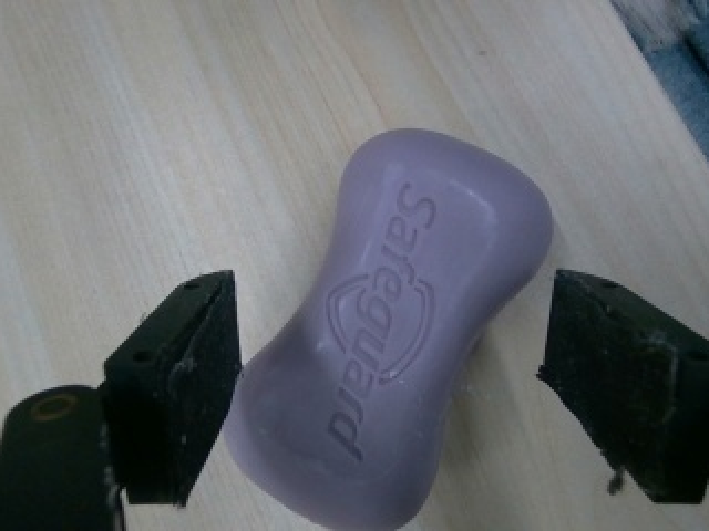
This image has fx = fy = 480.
> Need the closer of the surface at column 665, row 487 and the surface at column 526, row 348 to the camera.
surface at column 665, row 487
> Range to the surface at column 479, row 122? Give it in mm.
136
> How far are the surface at column 665, row 487 and the surface at column 231, row 140 from each other? Give it in mm.
132
> What is the distance between the camera and the surface at column 27, row 315? Give it in mm.
145
